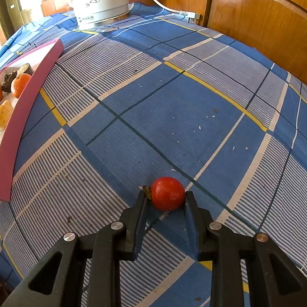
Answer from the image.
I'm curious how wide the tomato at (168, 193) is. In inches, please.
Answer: 1.0 inches.
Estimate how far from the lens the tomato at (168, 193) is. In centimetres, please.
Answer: 10.9 centimetres.
